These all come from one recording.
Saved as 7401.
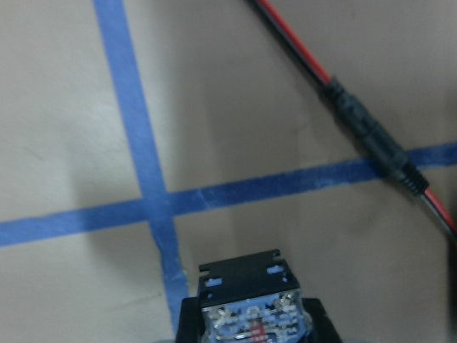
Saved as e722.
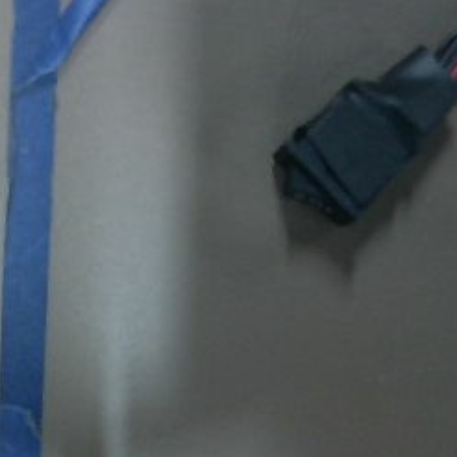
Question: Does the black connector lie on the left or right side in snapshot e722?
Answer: right

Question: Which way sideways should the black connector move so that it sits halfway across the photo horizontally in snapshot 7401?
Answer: left

